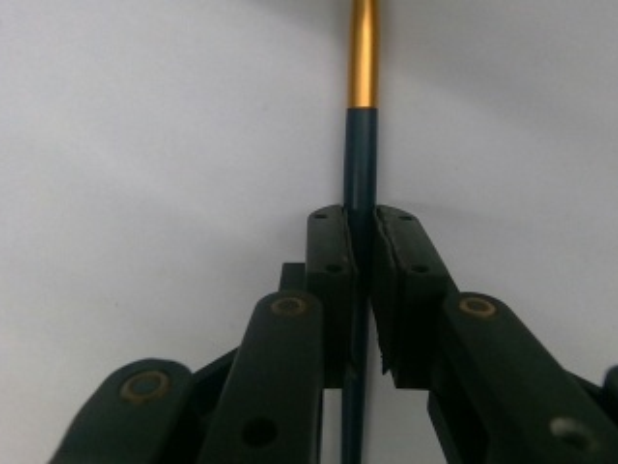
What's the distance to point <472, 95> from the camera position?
10.1 cm, roughly.
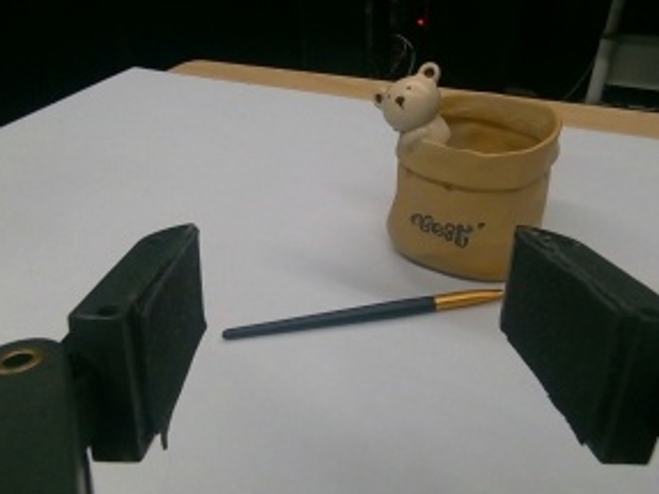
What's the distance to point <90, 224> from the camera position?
35.6 cm, roughly.
